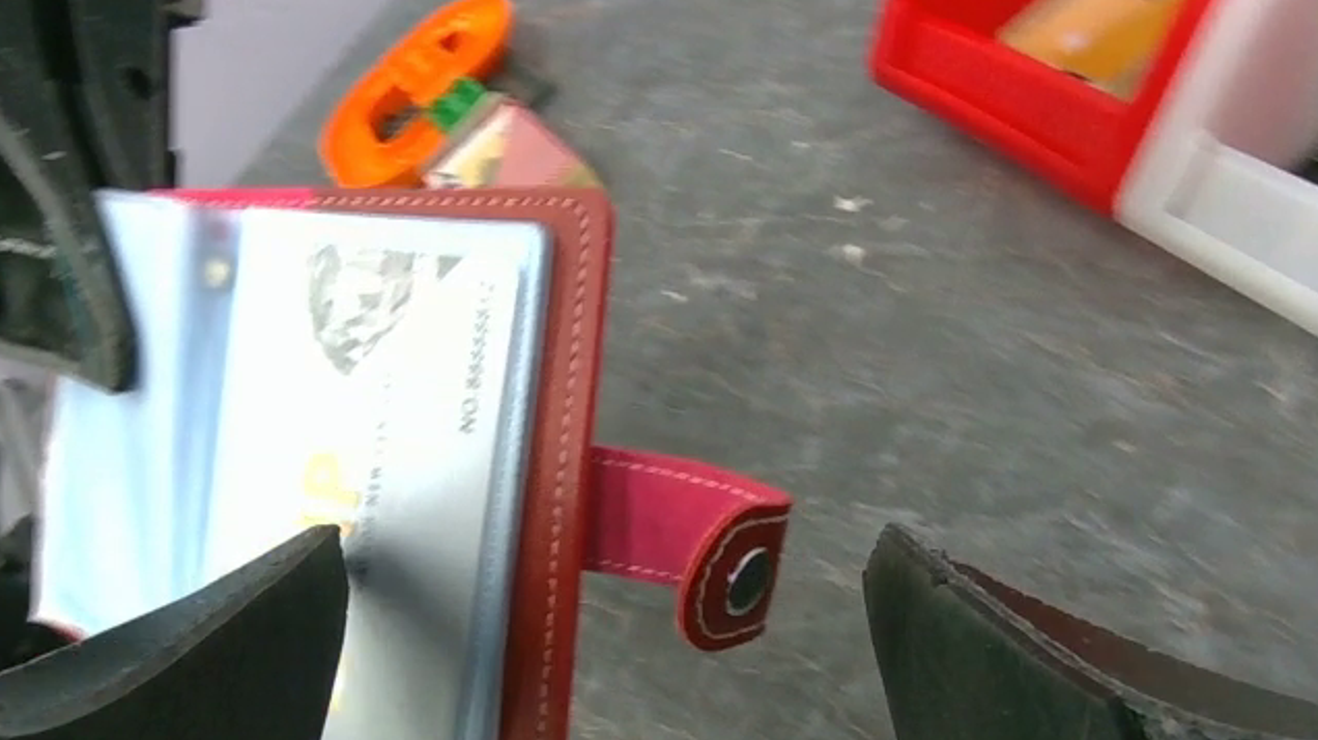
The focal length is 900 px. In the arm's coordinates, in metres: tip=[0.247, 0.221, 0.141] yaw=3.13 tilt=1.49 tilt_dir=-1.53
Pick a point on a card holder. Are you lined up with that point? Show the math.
Card holder: at (635, 515)
Where the gripper would land if lowered vertically: (605, 540)
Gap right in the image ≈ 0.009 m
Gap up in the image ≈ -0.001 m
Image right, in the arm's axes = (cos(yaw), sin(yaw)) = (cos(3.13), sin(3.13)) = (-1.000, 0.012)
Image up, in the arm's axes = (-sin(yaw), cos(yaw)) = (-0.012, -1.000)
Move = gap right × image right + gap up × image up = 0.009 × (-1.000, 0.012) + (-0.001) × (-0.012, -1.000) = (-0.009, 0.001) m
Target = tip + move = (0.247, 0.221) + (-0.009, 0.001) = (0.238, 0.222) m
Distance to move = √((-0.009)² + 0.001²) = 0.009 m
Lined up (within 0.02 m)? 0.009 < 0.02, so yes
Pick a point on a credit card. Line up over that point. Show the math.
Credit card: at (390, 307)
Where the gripper would land if lowered vertically: (605, 540)
Gap right in the image ≈ -0.021 m
Gap up in the image ≈ 0.032 m
Image right, in the arm's axes = (cos(yaw), sin(yaw)) = (cos(3.13), sin(3.13)) = (-1.000, 0.012)
Image up, in the arm's axes = (-sin(yaw), cos(yaw)) = (-0.012, -1.000)
Move = gap right × image right + gap up × image up = -0.021 × (-1.000, 0.012) + 0.032 × (-0.012, -1.000) = (0.021, -0.032) m
Target = tip + move = (0.247, 0.221) + (0.021, -0.032) = (0.268, 0.189) m
Distance to move = √(0.021² + (-0.032)²) = 0.038 m
Lined up already (within 0.02 m)? 0.038 ≥ 0.02, so no
